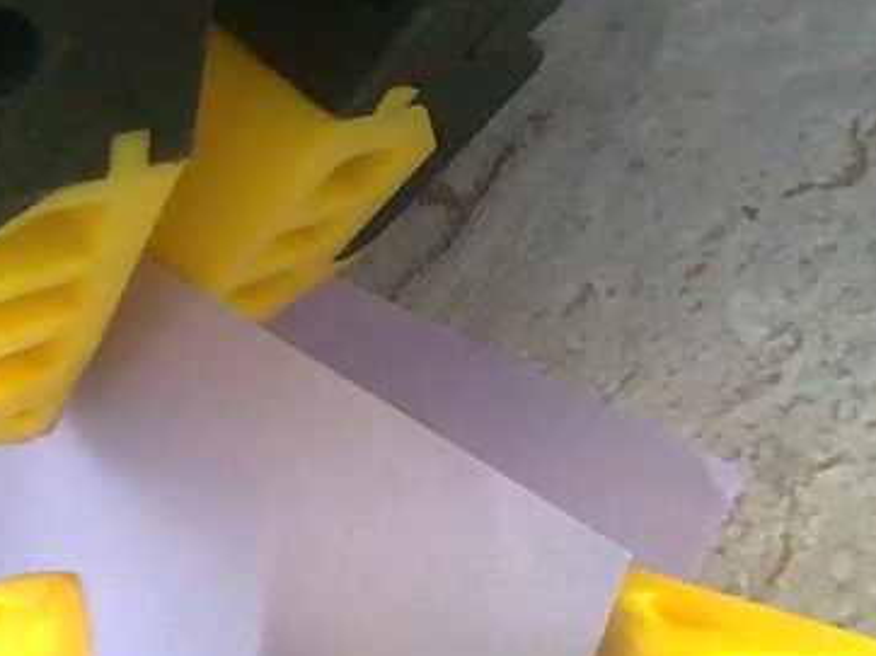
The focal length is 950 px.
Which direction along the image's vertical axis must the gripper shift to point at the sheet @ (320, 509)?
up
